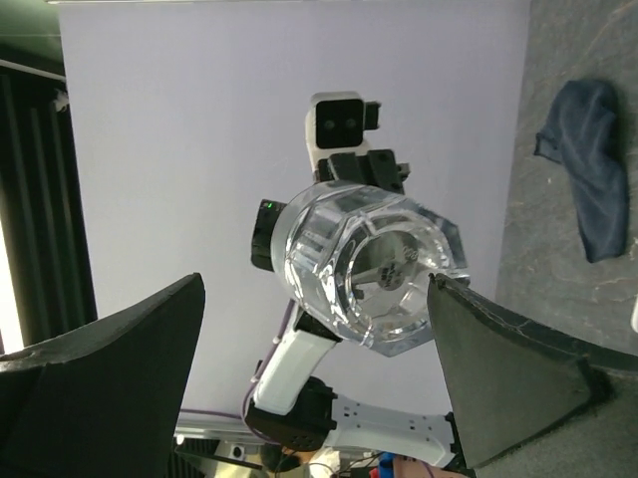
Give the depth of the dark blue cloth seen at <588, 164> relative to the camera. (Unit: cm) 45.9cm
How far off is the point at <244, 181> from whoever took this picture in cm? 84.6cm
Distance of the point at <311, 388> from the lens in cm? 57.6cm
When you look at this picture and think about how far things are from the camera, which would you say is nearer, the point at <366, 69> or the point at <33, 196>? the point at <366, 69>
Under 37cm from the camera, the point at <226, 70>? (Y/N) N
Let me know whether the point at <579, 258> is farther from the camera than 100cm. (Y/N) N
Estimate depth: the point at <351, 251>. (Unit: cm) 15.3cm
